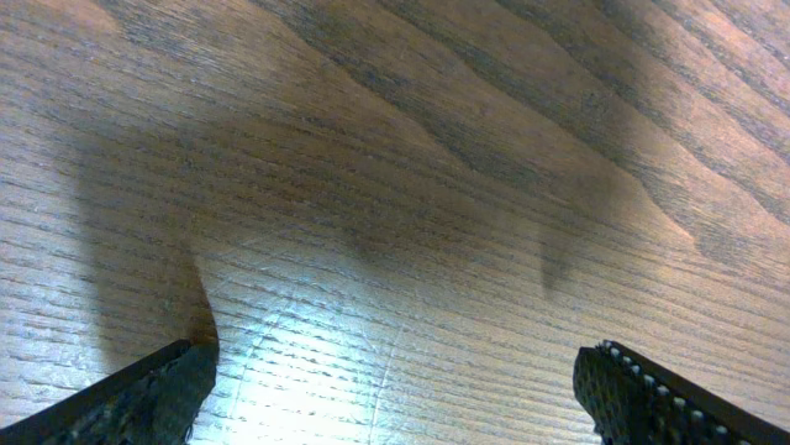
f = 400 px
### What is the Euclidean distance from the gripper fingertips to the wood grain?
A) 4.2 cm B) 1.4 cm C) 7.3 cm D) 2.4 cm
A

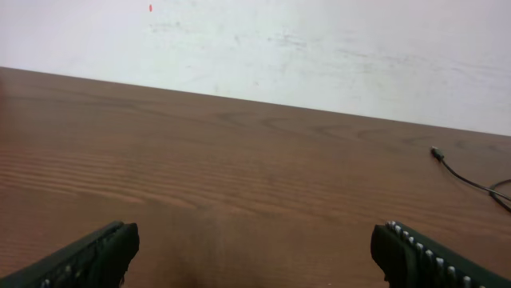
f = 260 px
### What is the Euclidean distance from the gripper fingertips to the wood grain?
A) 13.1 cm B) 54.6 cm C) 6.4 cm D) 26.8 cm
D

